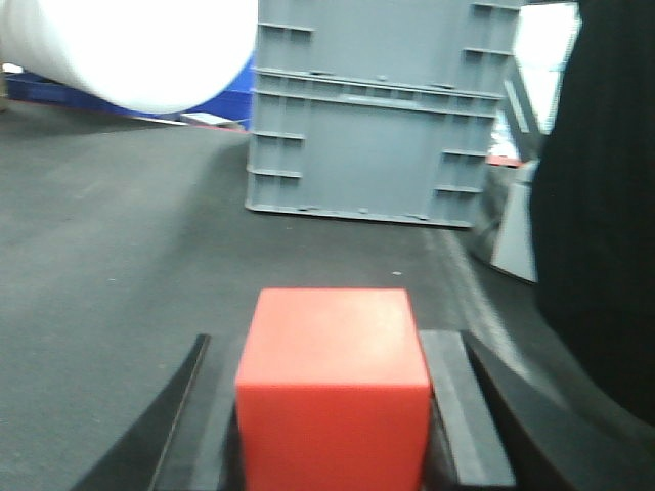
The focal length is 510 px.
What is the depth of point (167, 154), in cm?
110.1
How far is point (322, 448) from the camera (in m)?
0.090
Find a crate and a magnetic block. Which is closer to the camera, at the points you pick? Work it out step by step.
Crate: pixel (367, 134), depth ≈ 81.5 cm
Magnetic block: pixel (334, 377), depth ≈ 8.6 cm
Comparison: 8.6 < 81.5
Closer to the camera: magnetic block
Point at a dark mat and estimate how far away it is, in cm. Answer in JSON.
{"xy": [123, 256], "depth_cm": 65.9}
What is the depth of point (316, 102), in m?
0.790
